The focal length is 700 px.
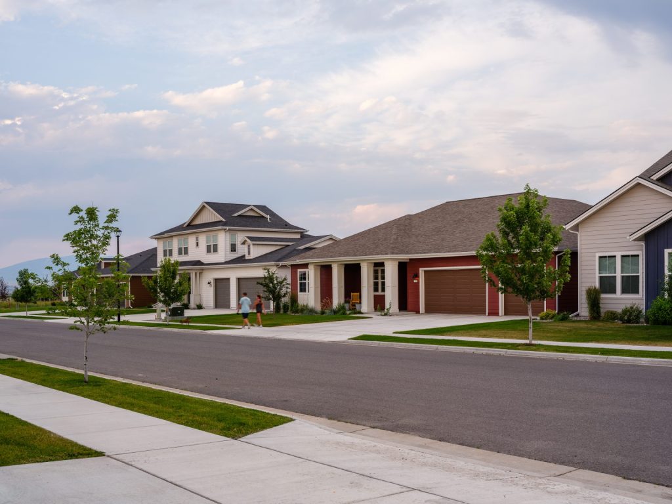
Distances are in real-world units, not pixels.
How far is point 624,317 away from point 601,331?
10.7 feet

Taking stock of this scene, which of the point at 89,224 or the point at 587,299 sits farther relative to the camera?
the point at 587,299

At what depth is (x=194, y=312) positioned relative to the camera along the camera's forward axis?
48344 millimetres

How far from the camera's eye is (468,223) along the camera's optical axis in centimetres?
3834

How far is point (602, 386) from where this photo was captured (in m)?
13.0

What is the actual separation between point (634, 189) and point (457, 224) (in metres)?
12.7

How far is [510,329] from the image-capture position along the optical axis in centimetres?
2594

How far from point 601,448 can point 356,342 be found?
1598 centimetres

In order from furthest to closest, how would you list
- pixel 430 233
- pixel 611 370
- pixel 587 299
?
1. pixel 430 233
2. pixel 587 299
3. pixel 611 370

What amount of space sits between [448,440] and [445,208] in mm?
34725

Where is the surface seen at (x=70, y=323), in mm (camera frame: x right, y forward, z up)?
(-16057, 42094, -4307)

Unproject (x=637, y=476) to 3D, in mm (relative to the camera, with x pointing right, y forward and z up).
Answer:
(3089, 7129, -2303)

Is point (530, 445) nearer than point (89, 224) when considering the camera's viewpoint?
Yes

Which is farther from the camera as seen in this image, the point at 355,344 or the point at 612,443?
the point at 355,344

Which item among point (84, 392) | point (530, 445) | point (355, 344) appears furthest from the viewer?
point (355, 344)

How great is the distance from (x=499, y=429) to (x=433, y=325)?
20078mm

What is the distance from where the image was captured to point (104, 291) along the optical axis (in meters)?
14.1

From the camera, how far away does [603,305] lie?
28.3 metres

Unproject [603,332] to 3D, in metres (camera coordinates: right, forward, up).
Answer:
(9.17, 23.86, -2.76)

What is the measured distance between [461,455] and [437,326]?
20.7 m

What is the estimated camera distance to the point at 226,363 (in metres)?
18.1

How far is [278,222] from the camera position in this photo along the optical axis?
5600cm

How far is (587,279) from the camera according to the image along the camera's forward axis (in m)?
28.9
